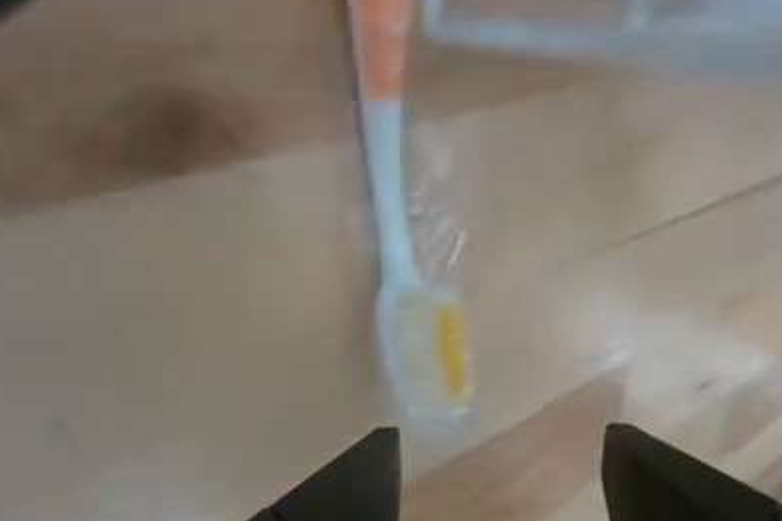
Prompt: How far is the toothbrush from where the fingertips are? A rough figure will do.
Response: 4 cm in a straight line.

